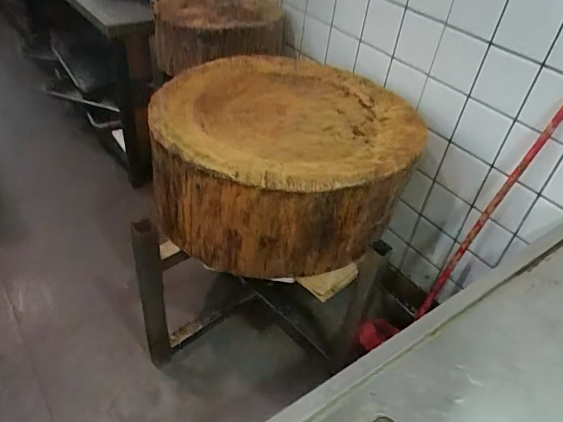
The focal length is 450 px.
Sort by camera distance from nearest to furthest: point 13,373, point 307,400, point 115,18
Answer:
point 307,400 → point 13,373 → point 115,18

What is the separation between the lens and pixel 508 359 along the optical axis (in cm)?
77.2

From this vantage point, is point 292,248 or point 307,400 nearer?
point 307,400

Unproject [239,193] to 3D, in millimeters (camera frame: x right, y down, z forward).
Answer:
(-91, -37, 990)

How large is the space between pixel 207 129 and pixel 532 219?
3.121ft

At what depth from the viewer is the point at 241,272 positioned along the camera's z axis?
120.8cm

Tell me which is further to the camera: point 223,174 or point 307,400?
point 223,174

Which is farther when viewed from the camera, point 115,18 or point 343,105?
point 115,18

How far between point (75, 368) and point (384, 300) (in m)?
1.196

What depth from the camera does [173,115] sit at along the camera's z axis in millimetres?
1154

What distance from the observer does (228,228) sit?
3.589ft

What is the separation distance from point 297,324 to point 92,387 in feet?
2.419

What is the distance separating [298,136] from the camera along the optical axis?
1195 mm

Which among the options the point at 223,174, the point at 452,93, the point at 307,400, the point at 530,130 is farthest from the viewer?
the point at 452,93

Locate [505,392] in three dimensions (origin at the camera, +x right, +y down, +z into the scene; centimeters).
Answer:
(36.5, 29.6, 72.4)

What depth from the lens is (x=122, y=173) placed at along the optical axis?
7.844 ft

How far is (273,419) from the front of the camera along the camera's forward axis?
63.5 centimetres

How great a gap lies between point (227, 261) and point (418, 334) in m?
0.571

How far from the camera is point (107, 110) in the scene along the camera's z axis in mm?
2551

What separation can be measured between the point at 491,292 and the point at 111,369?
4.054 feet

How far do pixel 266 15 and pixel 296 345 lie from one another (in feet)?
4.033

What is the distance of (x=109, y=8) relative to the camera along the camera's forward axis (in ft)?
7.523

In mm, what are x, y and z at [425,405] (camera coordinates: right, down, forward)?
(222, 300, 685)
